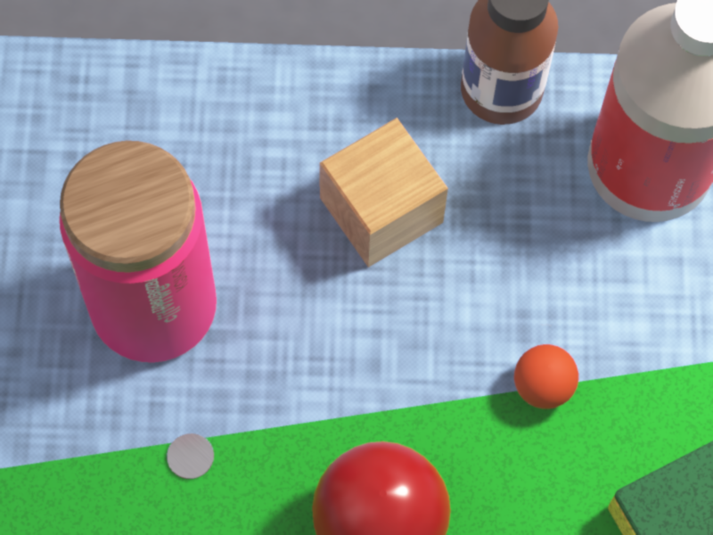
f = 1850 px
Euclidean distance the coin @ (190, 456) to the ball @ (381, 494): 12.0cm.
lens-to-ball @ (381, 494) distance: 86.4cm.
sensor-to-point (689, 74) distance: 86.7cm.
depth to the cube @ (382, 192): 94.2cm.
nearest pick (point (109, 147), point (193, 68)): Point (109, 147).
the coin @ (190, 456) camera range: 93.7cm.
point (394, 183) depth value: 94.4cm.
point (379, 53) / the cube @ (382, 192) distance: 11.5cm.
